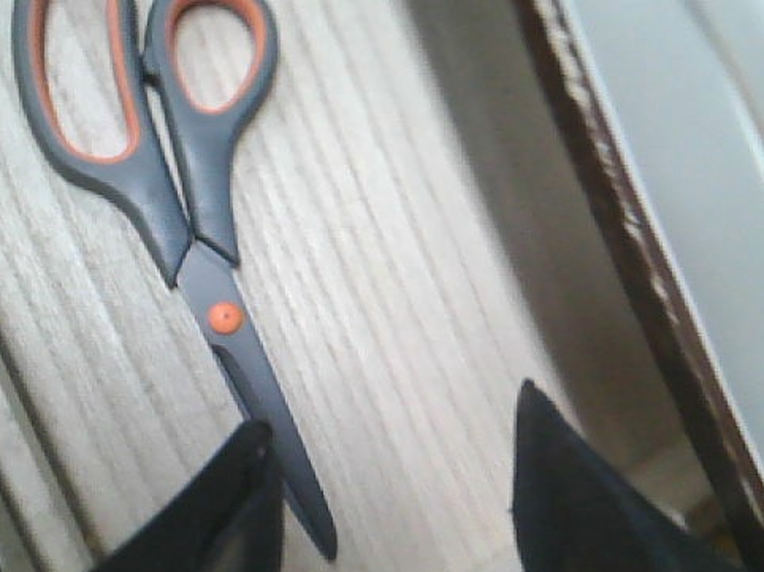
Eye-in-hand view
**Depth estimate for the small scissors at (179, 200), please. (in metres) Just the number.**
0.232

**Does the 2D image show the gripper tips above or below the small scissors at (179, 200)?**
below

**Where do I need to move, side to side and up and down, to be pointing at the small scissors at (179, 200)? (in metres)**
0.066 to the left / 0.006 up

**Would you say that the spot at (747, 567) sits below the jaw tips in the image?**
yes

